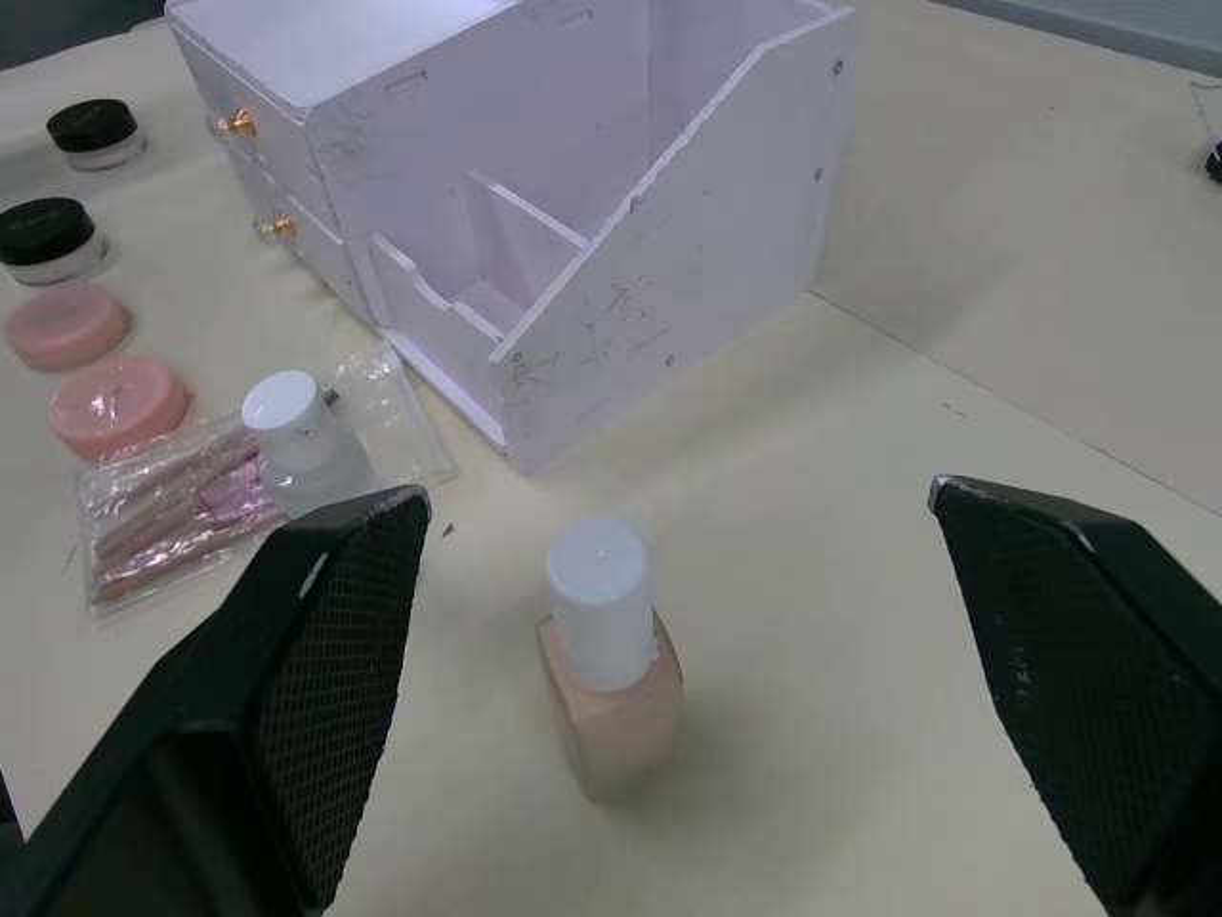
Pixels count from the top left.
The estimated width of the white cap @ 600,577 is 2.2 centimetres.
Of the bottle @ 608,658 and the pink compact @ 128,400, the one in front from the camera's view is the bottle.
From the white cap @ 600,577 to the bottle @ 608,658 it is 2.4 centimetres.
